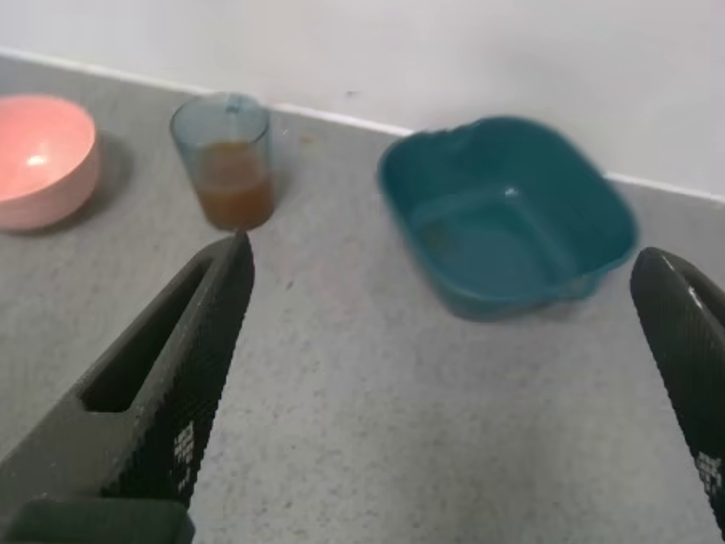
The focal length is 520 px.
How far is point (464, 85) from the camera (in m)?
0.576
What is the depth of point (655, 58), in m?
0.512
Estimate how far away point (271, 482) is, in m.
0.381
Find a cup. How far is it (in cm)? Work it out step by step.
Pixel: (223, 158)
Edge pixels: (183, 164), (269, 160)
Apparent span = √((269 - 183)² + (164 - 160)²) = 86 px
Actual span ≈ 7.4 cm
Distance = focal length × actual span / apparent span = 520 × 7.4 / 86 = 44.7 cm
